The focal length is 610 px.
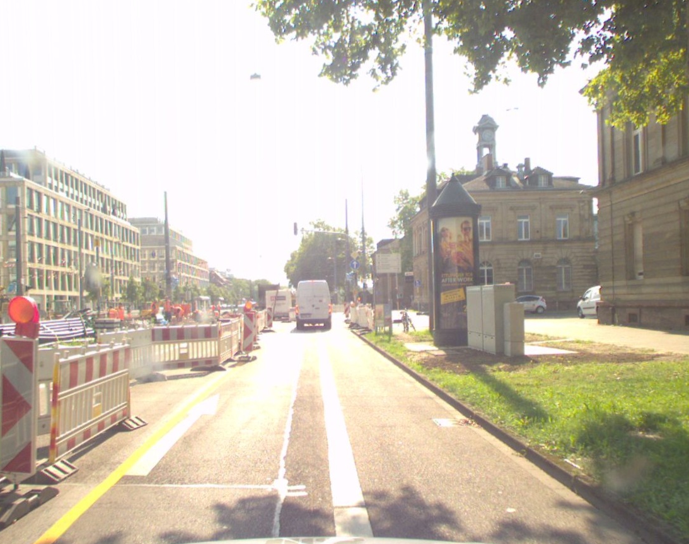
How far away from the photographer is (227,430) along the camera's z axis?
711 cm

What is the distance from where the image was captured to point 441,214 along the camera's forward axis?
19322 mm

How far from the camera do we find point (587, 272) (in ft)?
177

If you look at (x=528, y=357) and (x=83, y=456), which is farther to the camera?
(x=528, y=357)

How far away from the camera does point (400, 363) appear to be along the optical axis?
14.4 meters

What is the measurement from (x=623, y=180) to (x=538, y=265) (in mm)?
30686

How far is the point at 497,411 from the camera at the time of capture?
7606mm

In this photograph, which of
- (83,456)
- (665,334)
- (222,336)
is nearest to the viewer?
(83,456)

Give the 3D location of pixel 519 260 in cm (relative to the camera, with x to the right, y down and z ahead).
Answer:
(1483, -90, 5374)

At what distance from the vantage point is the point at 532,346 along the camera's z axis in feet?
51.9

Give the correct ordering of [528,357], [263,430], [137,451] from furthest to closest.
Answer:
1. [528,357]
2. [263,430]
3. [137,451]

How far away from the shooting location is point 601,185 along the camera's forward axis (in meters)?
25.9

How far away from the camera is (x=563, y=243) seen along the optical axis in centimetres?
5383

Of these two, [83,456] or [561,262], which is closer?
[83,456]

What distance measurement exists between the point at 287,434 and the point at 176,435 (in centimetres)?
128

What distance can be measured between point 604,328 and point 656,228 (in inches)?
151

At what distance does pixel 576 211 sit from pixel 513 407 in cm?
5015

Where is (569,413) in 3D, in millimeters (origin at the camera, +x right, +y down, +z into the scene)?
(2476, 1566, 6912)

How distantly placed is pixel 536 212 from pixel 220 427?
165 ft

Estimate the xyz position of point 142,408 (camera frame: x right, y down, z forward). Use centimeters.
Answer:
(-295, 196, 859)

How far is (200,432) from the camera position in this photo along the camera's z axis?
7.08 m

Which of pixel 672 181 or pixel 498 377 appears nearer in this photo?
pixel 498 377

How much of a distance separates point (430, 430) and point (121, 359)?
376 cm
